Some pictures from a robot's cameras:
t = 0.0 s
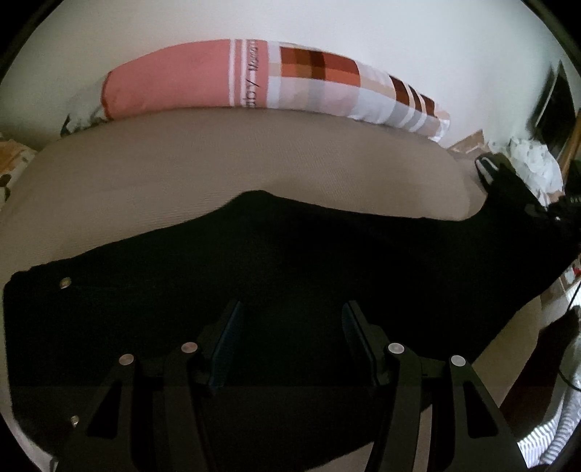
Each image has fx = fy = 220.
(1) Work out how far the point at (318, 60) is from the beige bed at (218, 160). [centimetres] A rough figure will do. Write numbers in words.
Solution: thirty centimetres
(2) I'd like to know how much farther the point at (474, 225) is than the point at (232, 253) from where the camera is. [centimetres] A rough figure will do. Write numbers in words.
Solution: twelve centimetres
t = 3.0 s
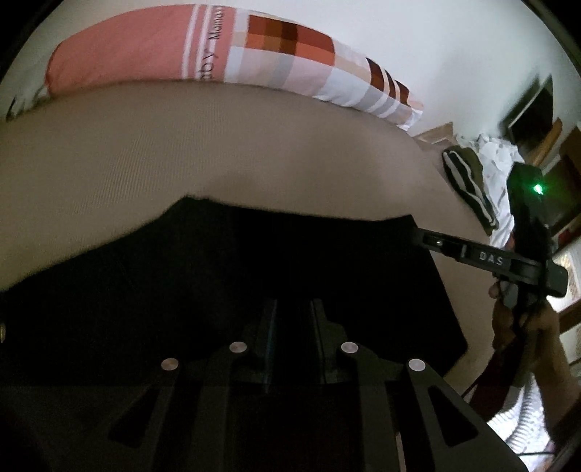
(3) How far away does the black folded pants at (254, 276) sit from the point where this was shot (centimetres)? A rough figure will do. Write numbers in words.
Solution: seventeen centimetres
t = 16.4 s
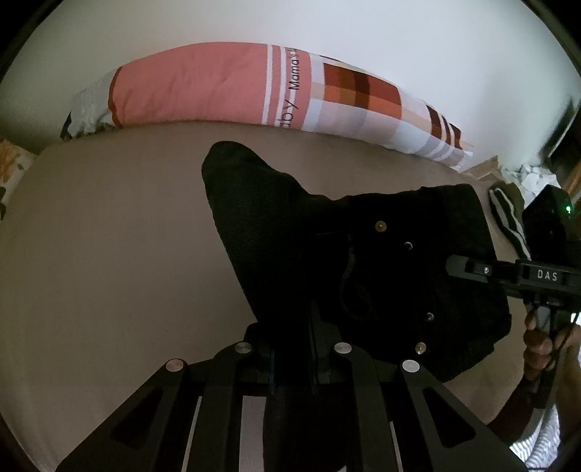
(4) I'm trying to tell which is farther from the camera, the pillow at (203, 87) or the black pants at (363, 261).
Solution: the pillow
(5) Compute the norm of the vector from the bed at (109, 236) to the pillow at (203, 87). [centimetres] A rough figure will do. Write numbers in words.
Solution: twenty-seven centimetres
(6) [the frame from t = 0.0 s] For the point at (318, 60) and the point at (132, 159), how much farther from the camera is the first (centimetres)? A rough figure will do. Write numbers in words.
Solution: eight centimetres
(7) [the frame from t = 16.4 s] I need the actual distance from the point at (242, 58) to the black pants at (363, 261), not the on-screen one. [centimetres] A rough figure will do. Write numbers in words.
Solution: thirty-six centimetres
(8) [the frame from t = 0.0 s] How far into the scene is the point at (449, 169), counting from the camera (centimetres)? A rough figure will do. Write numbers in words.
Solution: forty-five centimetres
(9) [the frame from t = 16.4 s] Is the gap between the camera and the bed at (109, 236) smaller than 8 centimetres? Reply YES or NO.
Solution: NO
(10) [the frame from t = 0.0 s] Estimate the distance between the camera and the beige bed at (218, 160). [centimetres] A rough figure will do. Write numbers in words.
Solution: twenty-eight centimetres
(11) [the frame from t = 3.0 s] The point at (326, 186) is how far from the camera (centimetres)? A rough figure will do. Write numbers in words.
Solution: twenty-six centimetres
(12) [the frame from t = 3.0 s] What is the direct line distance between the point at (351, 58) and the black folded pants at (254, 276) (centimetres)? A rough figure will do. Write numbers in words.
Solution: forty-six centimetres
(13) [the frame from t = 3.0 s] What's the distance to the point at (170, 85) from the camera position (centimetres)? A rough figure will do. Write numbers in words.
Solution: twenty-six centimetres
